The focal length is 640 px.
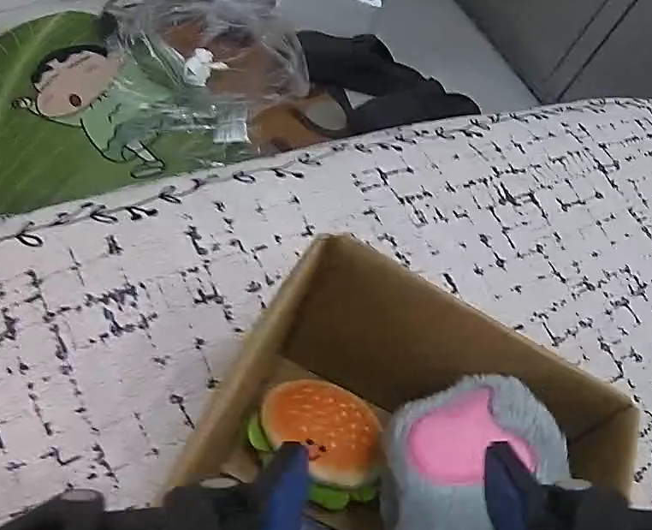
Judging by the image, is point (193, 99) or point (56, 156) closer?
point (56, 156)

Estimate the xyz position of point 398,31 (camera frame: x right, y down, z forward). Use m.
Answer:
(0.149, -0.514, 1.330)

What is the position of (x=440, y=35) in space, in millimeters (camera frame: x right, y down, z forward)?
(250, -526, 1377)

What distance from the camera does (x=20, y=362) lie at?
0.882 ft

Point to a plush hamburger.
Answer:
(318,431)

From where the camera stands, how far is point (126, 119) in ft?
3.10

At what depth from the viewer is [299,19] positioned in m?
1.16

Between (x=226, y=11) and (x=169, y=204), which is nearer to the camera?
(x=169, y=204)

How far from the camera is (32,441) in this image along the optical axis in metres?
0.25

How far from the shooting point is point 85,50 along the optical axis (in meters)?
1.01

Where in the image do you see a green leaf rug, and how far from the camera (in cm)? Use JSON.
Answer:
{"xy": [3, 128], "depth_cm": 87.8}

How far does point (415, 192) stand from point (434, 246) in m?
0.04

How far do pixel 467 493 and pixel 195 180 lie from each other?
0.23 metres

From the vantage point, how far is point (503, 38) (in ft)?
4.66

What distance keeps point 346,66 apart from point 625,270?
2.611ft

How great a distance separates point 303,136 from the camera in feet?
3.35

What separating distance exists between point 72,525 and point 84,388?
0.20 m

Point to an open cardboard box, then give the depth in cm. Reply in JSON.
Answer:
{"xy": [405, 323], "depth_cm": 26.4}

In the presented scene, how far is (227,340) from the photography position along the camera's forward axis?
30.8 centimetres

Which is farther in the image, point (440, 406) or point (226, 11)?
point (226, 11)
